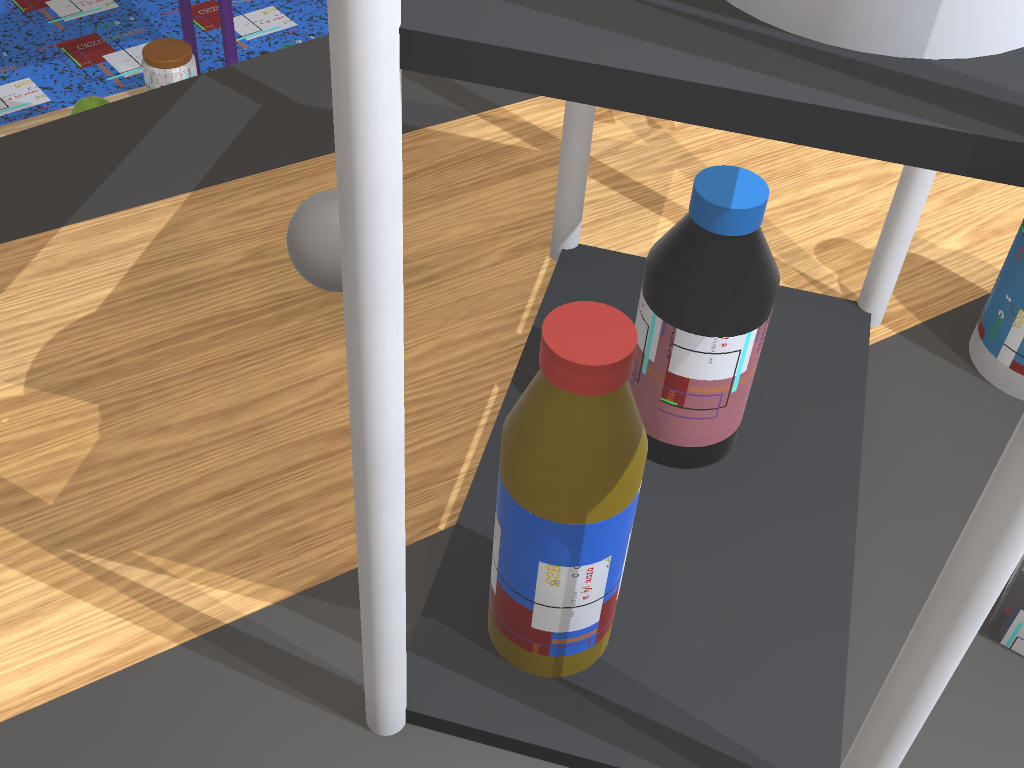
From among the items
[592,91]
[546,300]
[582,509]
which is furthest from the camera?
[546,300]

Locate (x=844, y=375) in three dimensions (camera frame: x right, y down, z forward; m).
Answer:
(0.168, -0.004, 0.596)

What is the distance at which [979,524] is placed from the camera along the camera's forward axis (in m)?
0.301

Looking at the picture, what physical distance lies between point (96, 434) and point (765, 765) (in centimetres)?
33.1

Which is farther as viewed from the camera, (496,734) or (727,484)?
(727,484)

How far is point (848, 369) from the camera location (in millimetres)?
599

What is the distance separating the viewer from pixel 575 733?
0.445 meters

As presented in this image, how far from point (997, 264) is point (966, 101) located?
480 mm

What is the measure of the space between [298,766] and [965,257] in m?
0.476

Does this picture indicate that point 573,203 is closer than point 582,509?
No

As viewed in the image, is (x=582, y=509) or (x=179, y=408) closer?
(x=582, y=509)

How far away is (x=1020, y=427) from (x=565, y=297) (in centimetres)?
36.3

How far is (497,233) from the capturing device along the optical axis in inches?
26.74

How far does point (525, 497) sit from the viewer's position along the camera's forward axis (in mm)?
395

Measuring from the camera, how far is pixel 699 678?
465 millimetres

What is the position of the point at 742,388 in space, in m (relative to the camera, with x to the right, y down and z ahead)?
(0.101, 0.002, 0.518)

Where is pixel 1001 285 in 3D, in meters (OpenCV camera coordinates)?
(0.246, -0.049, 0.594)

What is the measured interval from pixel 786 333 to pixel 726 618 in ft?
0.614

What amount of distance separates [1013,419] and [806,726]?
229 mm

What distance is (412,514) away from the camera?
0.528 meters

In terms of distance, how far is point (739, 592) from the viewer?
1.628 feet

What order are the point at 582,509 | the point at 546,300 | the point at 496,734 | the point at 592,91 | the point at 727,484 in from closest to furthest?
the point at 592,91 < the point at 582,509 < the point at 496,734 < the point at 727,484 < the point at 546,300

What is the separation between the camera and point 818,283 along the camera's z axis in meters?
0.664
